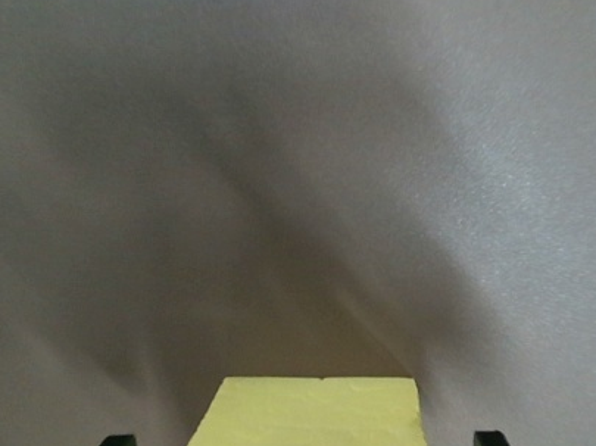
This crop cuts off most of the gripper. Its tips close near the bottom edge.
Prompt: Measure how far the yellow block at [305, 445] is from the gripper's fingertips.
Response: 21mm

